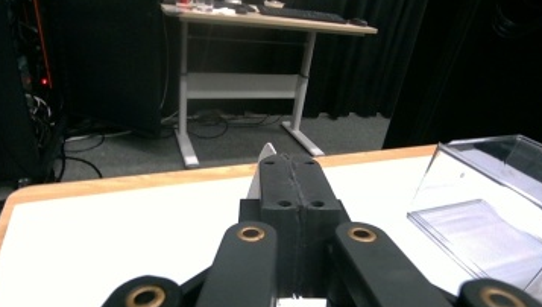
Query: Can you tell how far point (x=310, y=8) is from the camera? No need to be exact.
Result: 2.0 m
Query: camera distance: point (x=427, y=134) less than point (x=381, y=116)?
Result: Yes
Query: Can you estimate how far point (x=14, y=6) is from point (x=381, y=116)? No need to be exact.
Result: 2.5 m
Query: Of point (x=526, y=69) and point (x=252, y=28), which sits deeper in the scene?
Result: Point (x=252, y=28)
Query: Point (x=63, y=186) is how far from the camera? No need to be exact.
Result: 0.4 m
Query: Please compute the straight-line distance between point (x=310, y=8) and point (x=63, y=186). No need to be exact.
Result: 1.9 m
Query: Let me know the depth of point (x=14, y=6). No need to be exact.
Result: 1.4 m
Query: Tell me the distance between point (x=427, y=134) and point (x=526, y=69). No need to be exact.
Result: 0.4 m
